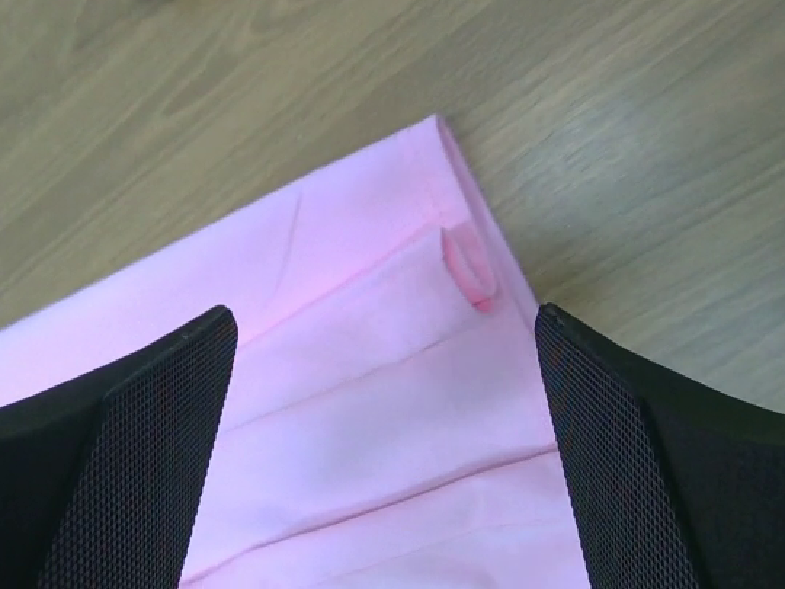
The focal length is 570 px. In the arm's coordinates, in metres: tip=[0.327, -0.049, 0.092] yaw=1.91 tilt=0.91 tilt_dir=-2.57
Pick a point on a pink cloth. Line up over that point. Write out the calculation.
Pink cloth: at (387, 458)
Spot straight below the gripper: (448, 293)
Gap right in the picture ~ -0.027 m
Gap up in the picture ~ -0.069 m
Picture right, in the arm's axes = (cos(yaw), sin(yaw)) = (cos(1.91), sin(1.91)) = (-0.333, 0.943)
Picture up, in the arm's axes = (-sin(yaw), cos(yaw)) = (-0.943, -0.333)
Move = gap right * picture right + gap up * picture up = -0.027 * (-0.333, 0.943) + (-0.069) * (-0.943, -0.333) = (0.074, -0.002) m
Goal = tip + move = (0.327, -0.049) + (0.074, -0.002) = (0.401, -0.051) m
Distance to move = sqrt(0.074**2 + (-0.002)**2) = 0.074 m
Lined up to begin with (within 0.02 m)? 0.074 >= 0.02, so no
